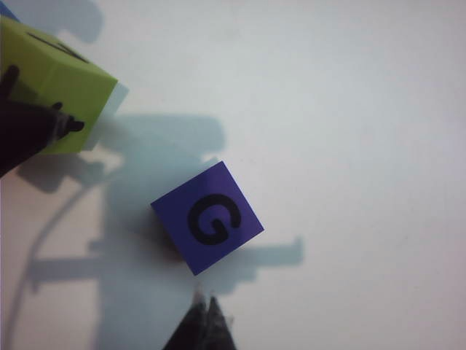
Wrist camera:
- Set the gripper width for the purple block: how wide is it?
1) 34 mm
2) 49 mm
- 2
